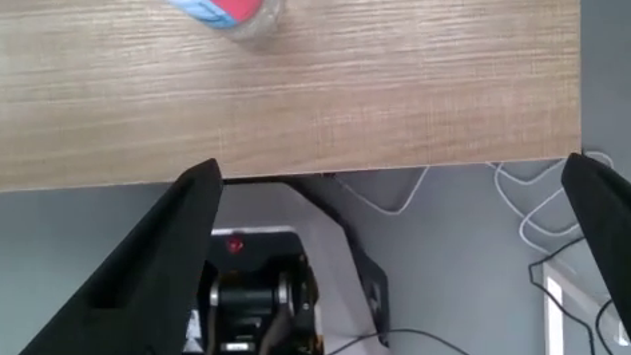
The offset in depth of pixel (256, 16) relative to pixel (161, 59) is -2.2 inches.
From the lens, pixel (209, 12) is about 9.9 inches away.
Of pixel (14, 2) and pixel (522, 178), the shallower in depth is pixel (14, 2).
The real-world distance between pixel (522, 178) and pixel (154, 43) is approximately 35.5 inches.
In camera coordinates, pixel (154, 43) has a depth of 13.4 inches.
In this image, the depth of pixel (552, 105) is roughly 11.9 inches.
